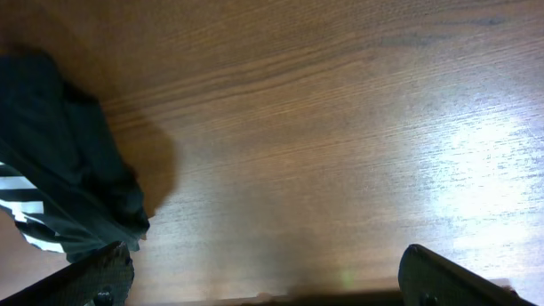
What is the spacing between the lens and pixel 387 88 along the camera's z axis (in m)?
0.265

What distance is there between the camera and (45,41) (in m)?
0.291

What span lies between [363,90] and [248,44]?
0.114m

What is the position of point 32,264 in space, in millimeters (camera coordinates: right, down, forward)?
(-412, 192, 482)

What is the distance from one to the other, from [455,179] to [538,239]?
12.1 cm

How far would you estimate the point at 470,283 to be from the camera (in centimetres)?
6.7

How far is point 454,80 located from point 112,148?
354 mm

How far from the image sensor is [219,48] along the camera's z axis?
0.883 ft

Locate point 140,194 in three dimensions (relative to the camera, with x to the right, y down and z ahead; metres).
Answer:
(-0.161, 0.050, 0.347)

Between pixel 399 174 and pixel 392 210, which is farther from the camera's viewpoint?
pixel 392 210

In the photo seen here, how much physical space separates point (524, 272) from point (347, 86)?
0.307 meters

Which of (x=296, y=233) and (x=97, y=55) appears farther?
(x=296, y=233)

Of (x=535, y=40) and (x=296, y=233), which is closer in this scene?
(x=535, y=40)

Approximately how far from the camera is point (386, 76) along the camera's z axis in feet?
0.853

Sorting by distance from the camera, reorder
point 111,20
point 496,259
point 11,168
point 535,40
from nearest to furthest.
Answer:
1. point 535,40
2. point 111,20
3. point 11,168
4. point 496,259

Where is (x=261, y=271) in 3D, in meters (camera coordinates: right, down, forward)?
(-0.014, 0.166, 0.402)

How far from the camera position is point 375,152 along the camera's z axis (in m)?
0.295

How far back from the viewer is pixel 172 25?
265 mm

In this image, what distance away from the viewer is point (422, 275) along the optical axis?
83 millimetres

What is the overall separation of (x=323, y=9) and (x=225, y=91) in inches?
4.59

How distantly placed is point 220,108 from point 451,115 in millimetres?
221

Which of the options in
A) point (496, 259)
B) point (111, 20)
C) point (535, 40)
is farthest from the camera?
point (496, 259)

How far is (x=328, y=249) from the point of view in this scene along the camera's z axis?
0.365 metres
